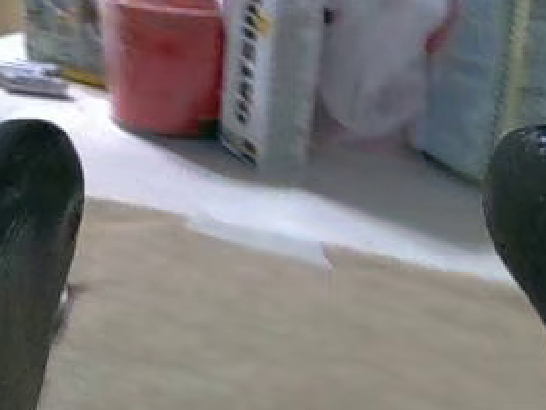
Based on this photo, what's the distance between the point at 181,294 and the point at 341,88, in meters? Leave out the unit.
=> 0.186
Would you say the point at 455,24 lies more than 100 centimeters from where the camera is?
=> no
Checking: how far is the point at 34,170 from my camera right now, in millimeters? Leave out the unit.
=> 87
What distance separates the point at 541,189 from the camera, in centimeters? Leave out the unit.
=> 9.3
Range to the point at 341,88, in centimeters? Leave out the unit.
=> 43.5
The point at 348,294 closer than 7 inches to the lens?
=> no
